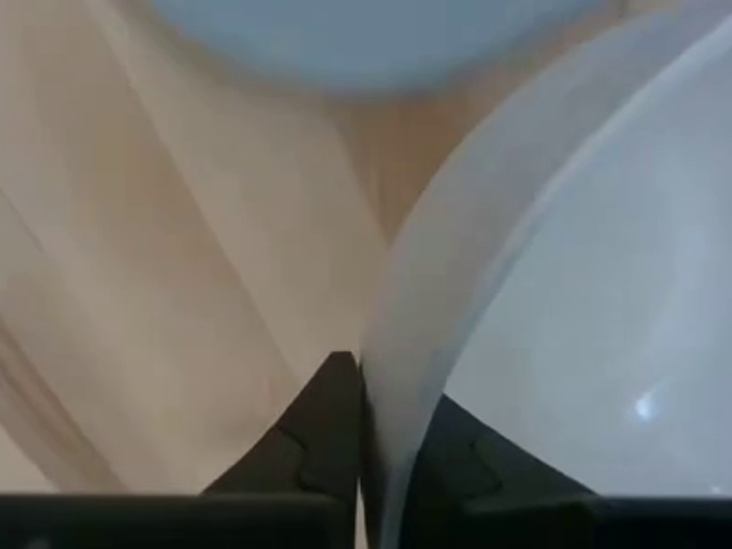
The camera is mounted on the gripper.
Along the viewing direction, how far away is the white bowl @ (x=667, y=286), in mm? 141
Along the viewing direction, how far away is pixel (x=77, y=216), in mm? 148
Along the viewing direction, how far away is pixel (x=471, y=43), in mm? 140
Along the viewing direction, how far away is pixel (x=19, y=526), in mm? 33
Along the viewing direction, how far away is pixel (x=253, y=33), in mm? 126
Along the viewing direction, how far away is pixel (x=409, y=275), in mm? 93
